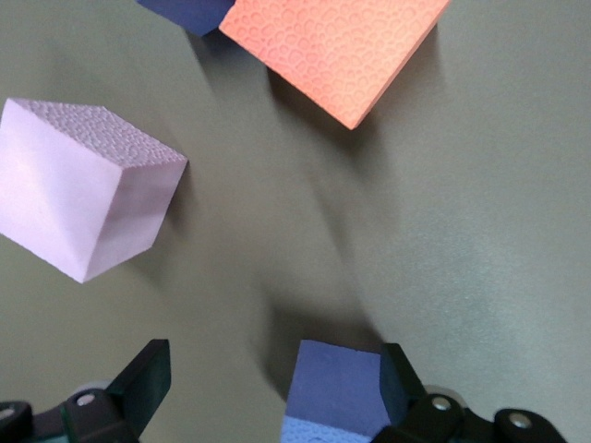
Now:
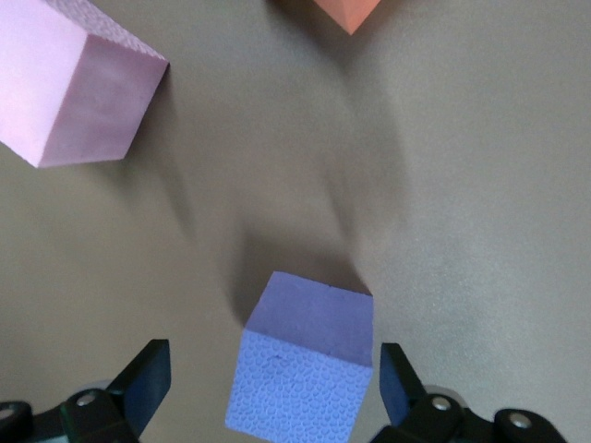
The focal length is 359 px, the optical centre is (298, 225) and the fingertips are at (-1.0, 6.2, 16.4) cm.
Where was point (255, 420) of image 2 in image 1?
out of view
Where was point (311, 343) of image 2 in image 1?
[348, 423]
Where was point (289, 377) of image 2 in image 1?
out of view
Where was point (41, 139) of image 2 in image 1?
[84, 259]
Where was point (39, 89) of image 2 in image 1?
[81, 217]
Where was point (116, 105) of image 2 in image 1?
[145, 209]
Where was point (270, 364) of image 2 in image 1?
out of view
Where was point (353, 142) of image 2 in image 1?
[366, 219]
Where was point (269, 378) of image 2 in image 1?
out of view
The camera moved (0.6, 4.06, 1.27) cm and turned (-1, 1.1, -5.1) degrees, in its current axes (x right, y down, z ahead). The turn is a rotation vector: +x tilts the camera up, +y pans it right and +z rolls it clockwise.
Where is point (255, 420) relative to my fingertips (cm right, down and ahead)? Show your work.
Same point in image 1: out of view, so can't triangulate
Estimated depth ≈ 16.8 cm
Right of the camera = (x - centre x) * depth / focal length = (255 - 298) * 16.8 / 359 = -2.0 cm
Down from the camera = (y - centre y) * depth / focal length = (420 - 225) * 16.8 / 359 = 9.1 cm
Offset = (right, down, depth) - fingertips = (-2.0, 9.1, 16.8) - (-1.0, 6.2, 16.4) = (-1.0, 2.9, 0.4) cm
Is that point where the fingertips would close? no
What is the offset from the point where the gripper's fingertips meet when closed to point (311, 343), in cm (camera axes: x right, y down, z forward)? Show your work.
Same point in image 1: (348, 423)
Lens distortion: small
With the camera's turn undone = (348, 423) rotated by (1, -1.1, 5.1) degrees = (323, 418)
Parallax in y = 418 - 343 = 75 px
Pixels from centre = 418 - 225 = 193 px
Depth = (focal length * move down - pixels from centre * move ahead) / parallax = (359 * 4.06 - 193 * 1.27) / 75 = (1457.54 - 245.11) / 75 = 1212.43 / 75 = 16.2 cm
Right of the camera = (x - centre x) * depth / focal length = (311 - 298) * 16.2 / 359 = 0.6 cm
Down from the camera = (y - centre y) * depth / focal length = (343 - 225) * 16.2 / 359 = 5.3 cm
Offset = (right, down, depth) - fingertips = (0.6, 5.3, 16.2) - (-1.0, 6.2, 16.4) = (1.6, -0.9, -0.2) cm
Is that point where the fingertips would close? yes
